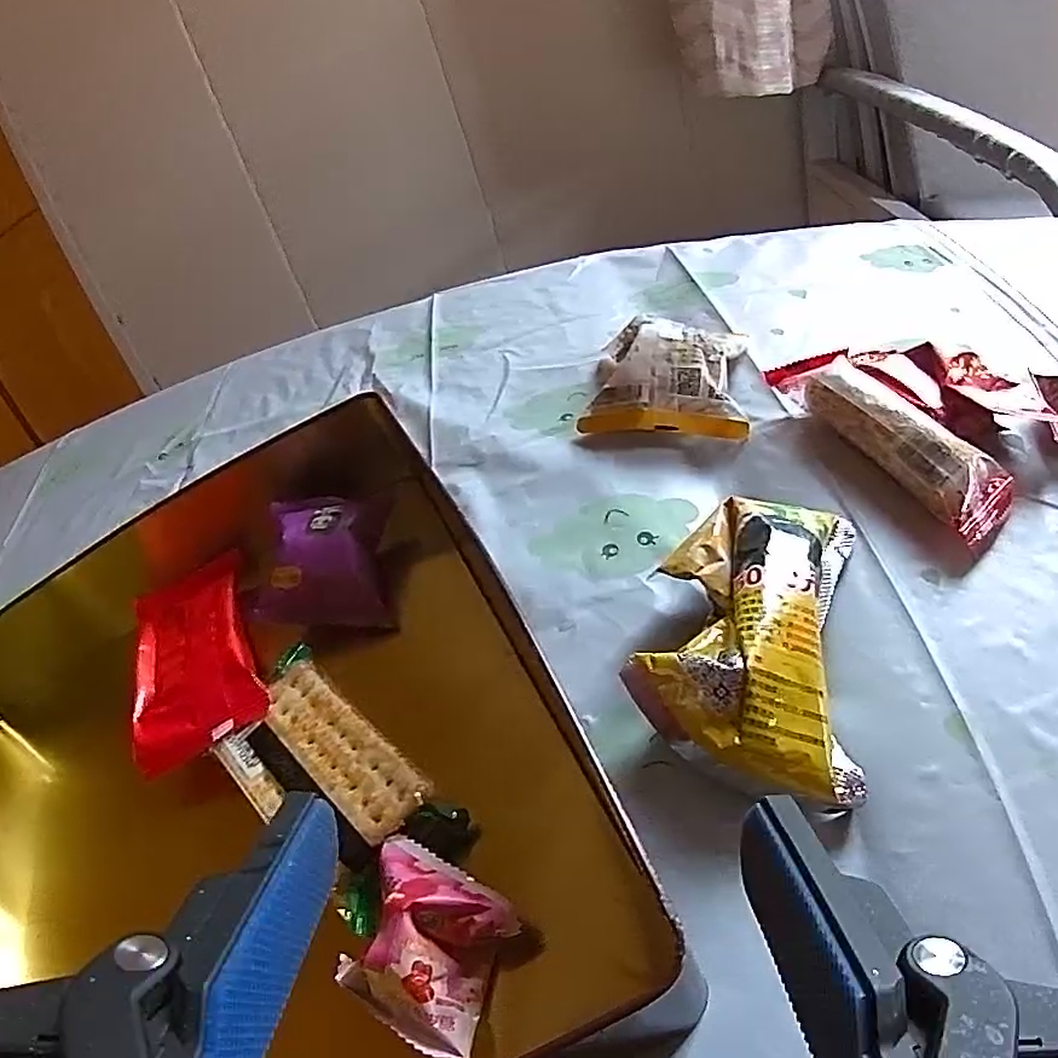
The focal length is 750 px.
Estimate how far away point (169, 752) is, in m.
0.246
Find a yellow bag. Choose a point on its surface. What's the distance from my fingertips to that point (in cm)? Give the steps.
Where the fingertips would meet: pixel (534, 801), depth ≈ 13.1 cm
Yellow bag: pixel (755, 670), depth ≈ 19.5 cm
Forward = object depth - fingertip depth = 19.5 - 13.1 = 6.4 cm
Right of the fingertips ≈ 6.0 cm
Down from the fingertips ≈ -1.8 cm
Straight-line distance = √(forward² + right² + down²) = √(6.4² + 6.0² + (-1.8)²) = 9.0 cm
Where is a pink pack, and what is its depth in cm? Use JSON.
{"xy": [428, 936], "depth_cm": 17.4}
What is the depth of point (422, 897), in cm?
17.4
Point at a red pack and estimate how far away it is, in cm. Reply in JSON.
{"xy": [192, 664], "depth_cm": 27.0}
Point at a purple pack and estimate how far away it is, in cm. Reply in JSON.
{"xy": [325, 561], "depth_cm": 28.1}
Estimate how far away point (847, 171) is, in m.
1.037
